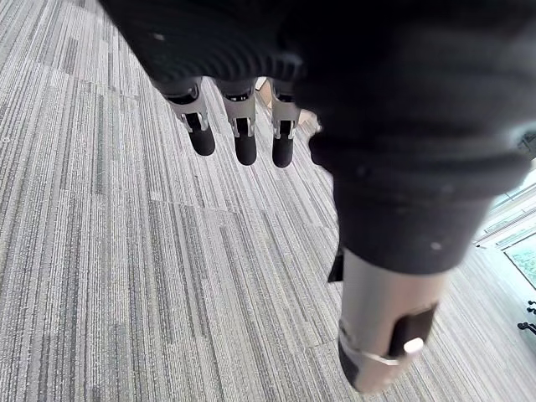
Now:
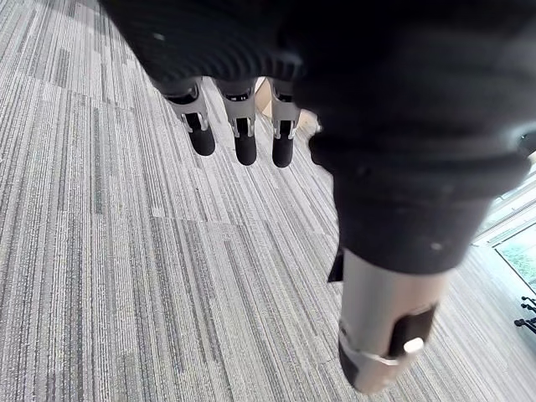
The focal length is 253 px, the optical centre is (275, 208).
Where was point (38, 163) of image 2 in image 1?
[44, 145]
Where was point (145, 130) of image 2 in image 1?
[148, 118]
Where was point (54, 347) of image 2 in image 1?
[50, 312]
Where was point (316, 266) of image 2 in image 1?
[311, 256]
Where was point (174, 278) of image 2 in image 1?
[168, 258]
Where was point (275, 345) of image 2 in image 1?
[264, 327]
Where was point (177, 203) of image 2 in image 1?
[175, 189]
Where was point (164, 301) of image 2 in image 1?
[157, 278]
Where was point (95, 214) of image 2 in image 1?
[96, 195]
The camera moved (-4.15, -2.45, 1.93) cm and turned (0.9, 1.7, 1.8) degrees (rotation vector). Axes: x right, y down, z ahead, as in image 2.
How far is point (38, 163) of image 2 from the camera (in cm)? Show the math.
In image 1: (44, 145)
Lens distortion: small
With the camera's turn undone = (44, 145) rotated by (-0.9, -1.7, -1.8) degrees = (29, 155)
Shift in x = 29 − 38 = -9 px, too small to triangulate
Depth ≈ 57.8 cm
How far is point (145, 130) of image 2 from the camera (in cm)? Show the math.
In image 1: (148, 118)
Lens distortion: small
With the camera's turn undone = (148, 118) rotated by (-0.9, -1.7, -1.8) degrees = (136, 125)
Shift in x = 136 − 145 = -9 px, too small to triangulate
Depth ≈ 89.9 cm
